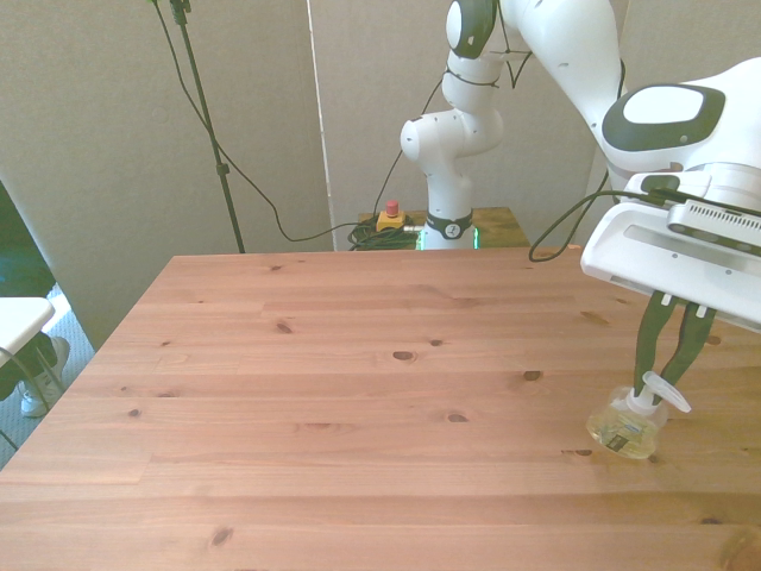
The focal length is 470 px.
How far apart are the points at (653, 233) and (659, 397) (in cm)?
15.5
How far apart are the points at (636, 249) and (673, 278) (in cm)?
4.2
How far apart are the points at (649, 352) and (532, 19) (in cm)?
45.1
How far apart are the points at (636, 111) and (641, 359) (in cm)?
25.1
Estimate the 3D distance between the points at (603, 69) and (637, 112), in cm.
18.0
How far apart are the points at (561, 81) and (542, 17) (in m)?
0.09
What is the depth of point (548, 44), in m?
0.61
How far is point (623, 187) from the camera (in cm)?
54.5
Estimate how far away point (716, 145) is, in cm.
44.0
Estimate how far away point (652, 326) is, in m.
0.43
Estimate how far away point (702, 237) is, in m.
0.43
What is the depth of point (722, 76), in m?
0.47
